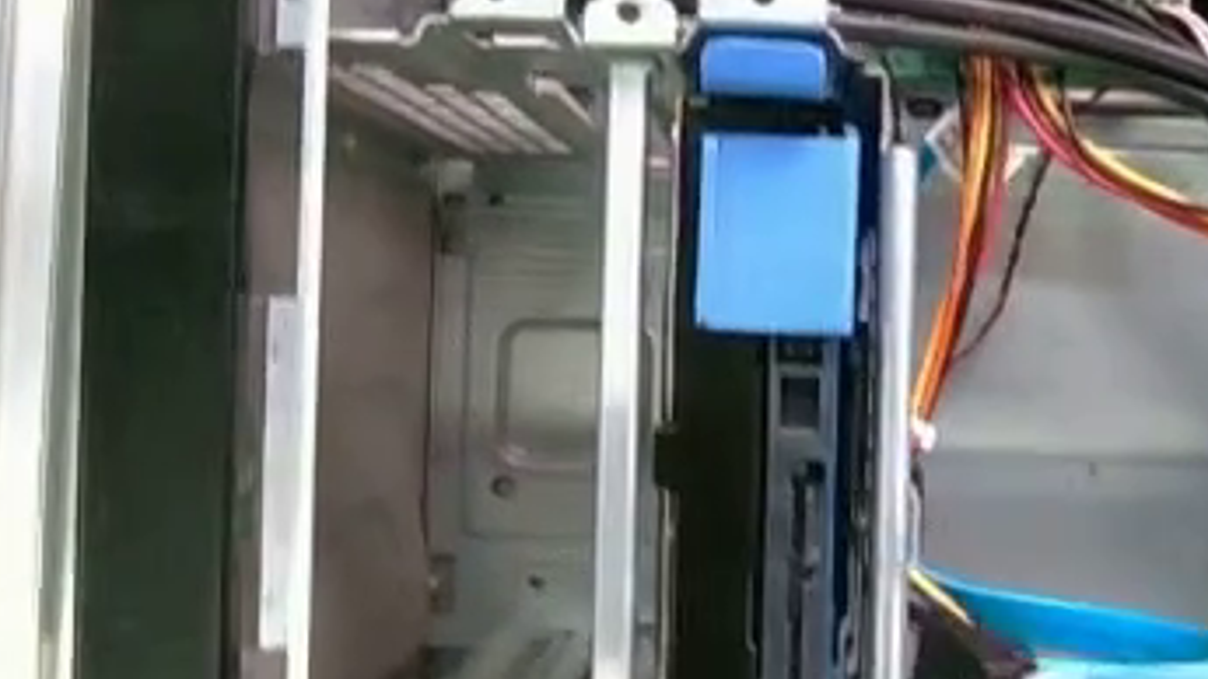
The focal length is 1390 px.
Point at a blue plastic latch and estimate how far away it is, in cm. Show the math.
Pixel: (779, 197)
Endpoints: (774, 335), (781, 136)
Size in the image = √((781 − 774)² + (335 − 136)²) = 199 px
Actual size ≈ 2.7 cm
Depth = focal length × actual size ÷ size in the image = 1390 × 2.7 ÷ 199 = 18.9 cm
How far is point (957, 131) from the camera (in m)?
0.278
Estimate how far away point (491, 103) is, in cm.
24.4
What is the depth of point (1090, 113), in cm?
34.1
